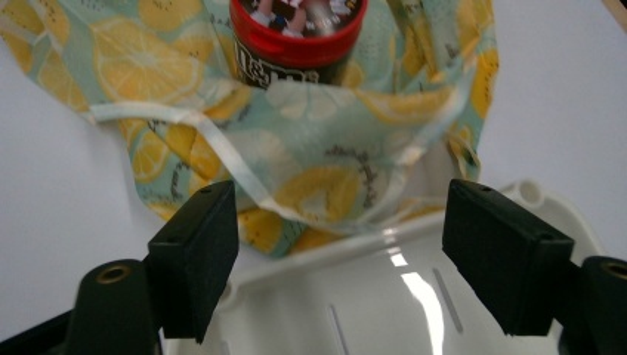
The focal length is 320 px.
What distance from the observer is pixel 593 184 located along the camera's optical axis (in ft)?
0.73

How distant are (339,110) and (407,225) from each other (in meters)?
0.06

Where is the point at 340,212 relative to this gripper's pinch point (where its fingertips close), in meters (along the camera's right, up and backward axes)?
(0.004, -0.008, -0.038)

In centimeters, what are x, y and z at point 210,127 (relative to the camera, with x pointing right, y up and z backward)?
(-4.2, 2.1, -13.4)

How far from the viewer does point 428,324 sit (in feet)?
0.56

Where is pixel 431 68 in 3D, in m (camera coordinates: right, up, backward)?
(0.067, 0.062, -0.180)

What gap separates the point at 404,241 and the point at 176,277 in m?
0.15

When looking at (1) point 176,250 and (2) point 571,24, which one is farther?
(2) point 571,24

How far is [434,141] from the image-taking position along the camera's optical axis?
0.15 meters

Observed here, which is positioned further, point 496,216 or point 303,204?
point 303,204

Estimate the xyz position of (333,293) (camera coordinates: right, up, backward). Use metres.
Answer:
(0.011, -0.061, -0.170)

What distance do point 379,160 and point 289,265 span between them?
63 mm

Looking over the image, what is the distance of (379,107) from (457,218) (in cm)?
6.7

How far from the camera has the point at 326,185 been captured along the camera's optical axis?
0.489ft

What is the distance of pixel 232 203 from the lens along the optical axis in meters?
0.09

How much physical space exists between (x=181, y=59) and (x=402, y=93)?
0.372 ft

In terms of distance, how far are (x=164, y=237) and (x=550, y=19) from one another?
0.35 meters

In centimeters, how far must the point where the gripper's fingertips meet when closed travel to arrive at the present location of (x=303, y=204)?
3.7

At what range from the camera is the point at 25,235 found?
15.9 cm

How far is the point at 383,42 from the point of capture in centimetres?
19.0

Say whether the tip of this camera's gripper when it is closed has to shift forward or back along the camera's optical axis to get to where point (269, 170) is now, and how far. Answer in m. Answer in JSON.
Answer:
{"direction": "forward", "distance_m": 0.024}

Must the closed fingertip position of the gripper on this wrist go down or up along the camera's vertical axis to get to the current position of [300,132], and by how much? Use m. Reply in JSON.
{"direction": "up", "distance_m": 0.028}

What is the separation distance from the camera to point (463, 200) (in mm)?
88

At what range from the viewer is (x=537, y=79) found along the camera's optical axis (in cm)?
25.1

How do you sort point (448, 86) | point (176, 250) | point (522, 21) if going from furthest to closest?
point (522, 21) → point (448, 86) → point (176, 250)

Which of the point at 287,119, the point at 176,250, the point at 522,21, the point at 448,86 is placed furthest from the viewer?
the point at 522,21

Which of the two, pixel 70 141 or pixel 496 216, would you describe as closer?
pixel 496 216
